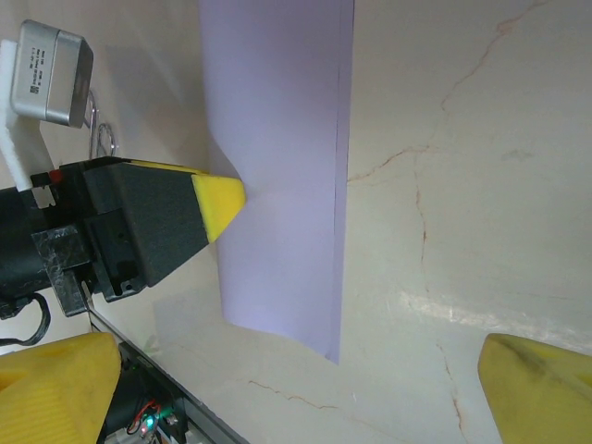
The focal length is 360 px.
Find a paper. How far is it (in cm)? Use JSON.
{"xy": [278, 55], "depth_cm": 18.7}
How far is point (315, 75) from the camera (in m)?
0.171
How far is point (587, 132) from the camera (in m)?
0.103
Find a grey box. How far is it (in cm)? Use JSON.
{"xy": [54, 57], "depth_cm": 16.5}
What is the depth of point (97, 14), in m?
0.369
